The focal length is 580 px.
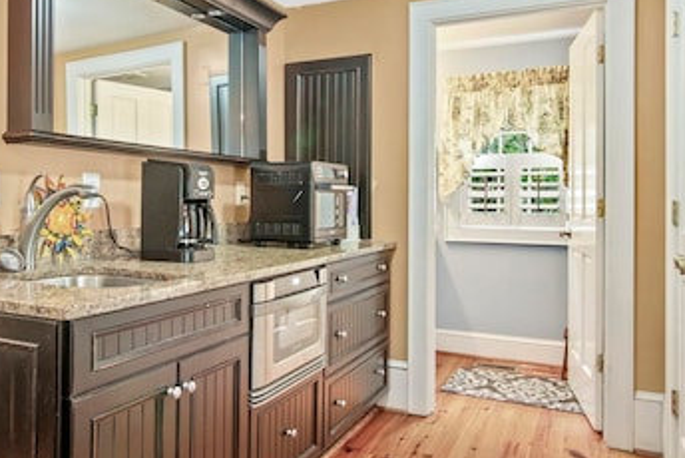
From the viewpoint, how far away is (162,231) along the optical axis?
208 centimetres

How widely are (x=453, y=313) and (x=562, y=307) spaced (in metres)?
0.73

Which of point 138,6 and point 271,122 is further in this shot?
point 271,122

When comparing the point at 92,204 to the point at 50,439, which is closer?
the point at 50,439

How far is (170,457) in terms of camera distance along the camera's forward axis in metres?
1.57

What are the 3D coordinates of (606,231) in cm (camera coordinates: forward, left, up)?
(285, -122, 0)

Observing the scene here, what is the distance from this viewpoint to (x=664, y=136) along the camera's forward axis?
2709mm

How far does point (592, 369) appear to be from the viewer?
3.05 metres

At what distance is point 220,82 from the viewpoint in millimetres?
2821

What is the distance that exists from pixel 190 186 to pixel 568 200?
263cm

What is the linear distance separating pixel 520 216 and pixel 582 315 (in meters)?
1.13

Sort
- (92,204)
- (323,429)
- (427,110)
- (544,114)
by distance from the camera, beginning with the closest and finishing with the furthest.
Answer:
(92,204)
(323,429)
(427,110)
(544,114)

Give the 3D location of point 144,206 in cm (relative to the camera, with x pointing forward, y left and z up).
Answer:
(209, 74, 9)

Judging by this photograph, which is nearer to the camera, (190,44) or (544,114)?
(190,44)

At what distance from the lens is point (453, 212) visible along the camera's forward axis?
4.42m

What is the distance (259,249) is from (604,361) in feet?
5.59

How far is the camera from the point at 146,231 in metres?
2.11

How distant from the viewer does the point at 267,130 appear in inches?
124

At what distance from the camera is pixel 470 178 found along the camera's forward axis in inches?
173

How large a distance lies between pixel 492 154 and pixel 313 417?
2.61 meters

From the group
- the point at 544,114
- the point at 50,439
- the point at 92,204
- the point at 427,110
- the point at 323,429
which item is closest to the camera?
the point at 50,439

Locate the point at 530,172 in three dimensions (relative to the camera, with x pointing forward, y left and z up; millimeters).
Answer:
(4226, -1315, 419)

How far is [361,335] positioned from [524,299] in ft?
5.79
